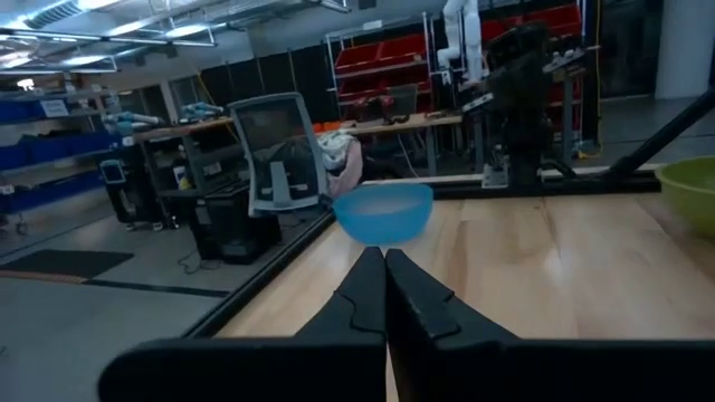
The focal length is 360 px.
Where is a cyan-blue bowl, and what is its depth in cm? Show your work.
Position in the image: (396, 221)
Edges: (337, 216), (430, 212)
Apparent size = sqrt((430 - 337)^2 + (216 - 212)^2) = 93 px
Real size: about 15.0 cm
Distance = focal length * real size / apparent size = 360 * 15.0 / 93 = 58.1 cm
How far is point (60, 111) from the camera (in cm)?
452.2
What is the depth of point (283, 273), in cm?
55.4
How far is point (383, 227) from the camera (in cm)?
56.1
